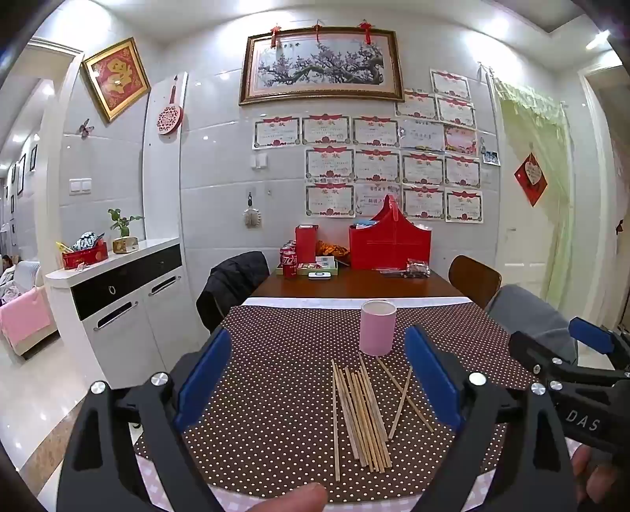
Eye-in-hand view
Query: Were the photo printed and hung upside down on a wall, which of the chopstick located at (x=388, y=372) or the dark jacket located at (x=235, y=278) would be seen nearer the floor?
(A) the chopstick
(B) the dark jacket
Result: (B) the dark jacket
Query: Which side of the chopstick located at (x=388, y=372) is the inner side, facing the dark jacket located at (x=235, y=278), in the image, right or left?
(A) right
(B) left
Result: (B) left
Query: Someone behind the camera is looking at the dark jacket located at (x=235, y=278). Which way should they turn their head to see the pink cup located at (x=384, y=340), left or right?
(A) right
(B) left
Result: (A) right
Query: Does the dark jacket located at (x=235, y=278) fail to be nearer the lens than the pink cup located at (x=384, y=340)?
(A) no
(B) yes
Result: (B) yes
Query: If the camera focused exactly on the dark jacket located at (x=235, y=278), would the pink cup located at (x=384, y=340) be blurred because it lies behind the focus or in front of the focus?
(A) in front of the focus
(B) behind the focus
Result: (A) in front of the focus
